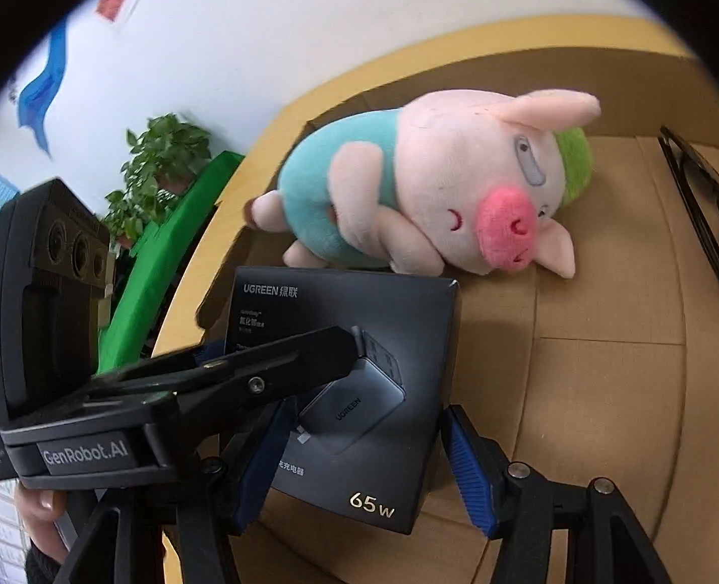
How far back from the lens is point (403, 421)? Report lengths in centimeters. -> 9.8
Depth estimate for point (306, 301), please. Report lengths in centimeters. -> 11.9
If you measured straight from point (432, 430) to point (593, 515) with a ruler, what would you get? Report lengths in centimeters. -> 6.1
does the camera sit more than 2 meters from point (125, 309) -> No
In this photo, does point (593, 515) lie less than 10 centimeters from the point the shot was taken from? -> Yes
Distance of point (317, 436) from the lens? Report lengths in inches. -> 4.3
